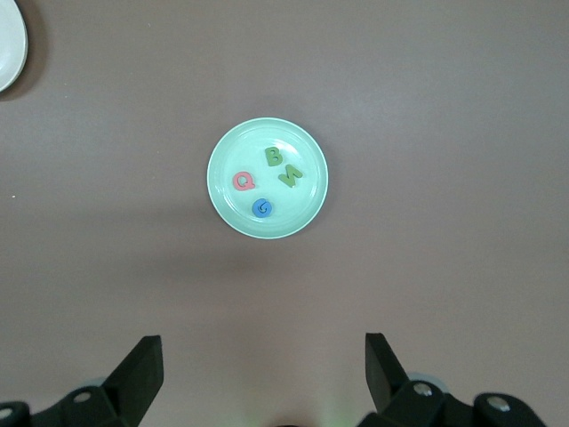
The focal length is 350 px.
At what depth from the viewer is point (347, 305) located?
62.4 centimetres

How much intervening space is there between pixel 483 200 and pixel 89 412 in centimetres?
63.2

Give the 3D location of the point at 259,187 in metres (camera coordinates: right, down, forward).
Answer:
(-0.046, -0.047, 0.586)

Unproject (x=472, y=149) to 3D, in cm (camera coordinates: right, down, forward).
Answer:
(31.1, -10.9, 57.0)

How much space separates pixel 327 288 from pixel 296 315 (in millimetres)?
76

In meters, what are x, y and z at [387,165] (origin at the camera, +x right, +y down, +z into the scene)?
(0.169, -0.084, 0.578)

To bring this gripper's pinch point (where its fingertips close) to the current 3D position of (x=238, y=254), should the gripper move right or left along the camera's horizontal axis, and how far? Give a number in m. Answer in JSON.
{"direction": "left", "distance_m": 0.074}

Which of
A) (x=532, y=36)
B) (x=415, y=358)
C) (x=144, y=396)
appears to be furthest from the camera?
(x=415, y=358)

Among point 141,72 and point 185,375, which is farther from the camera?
point 185,375

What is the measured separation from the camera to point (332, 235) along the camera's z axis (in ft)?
1.974

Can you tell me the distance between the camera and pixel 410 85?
0.554m

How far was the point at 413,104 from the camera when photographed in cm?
55.9

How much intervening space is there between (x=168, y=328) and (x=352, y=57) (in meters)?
0.575

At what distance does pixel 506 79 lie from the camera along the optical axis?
0.549 meters

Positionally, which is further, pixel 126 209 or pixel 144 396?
pixel 126 209

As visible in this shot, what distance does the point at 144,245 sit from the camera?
61.3 cm

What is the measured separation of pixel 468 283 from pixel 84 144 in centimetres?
71.4

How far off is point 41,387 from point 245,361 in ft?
1.340

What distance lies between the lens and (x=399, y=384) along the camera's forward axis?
11.2 centimetres

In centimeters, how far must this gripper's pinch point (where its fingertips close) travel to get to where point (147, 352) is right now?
5.4

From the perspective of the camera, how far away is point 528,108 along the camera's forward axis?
0.556 m

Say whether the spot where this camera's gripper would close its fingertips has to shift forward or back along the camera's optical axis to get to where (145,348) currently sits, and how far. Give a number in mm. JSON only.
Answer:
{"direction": "back", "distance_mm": 29}

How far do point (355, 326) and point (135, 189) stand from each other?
46.3 centimetres

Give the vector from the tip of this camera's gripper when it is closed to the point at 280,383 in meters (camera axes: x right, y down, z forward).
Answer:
(-0.001, 0.264, 0.492)

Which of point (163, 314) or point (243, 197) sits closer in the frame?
point (243, 197)

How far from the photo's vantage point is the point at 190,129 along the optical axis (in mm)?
575

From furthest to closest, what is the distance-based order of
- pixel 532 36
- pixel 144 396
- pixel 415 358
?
pixel 415 358, pixel 532 36, pixel 144 396
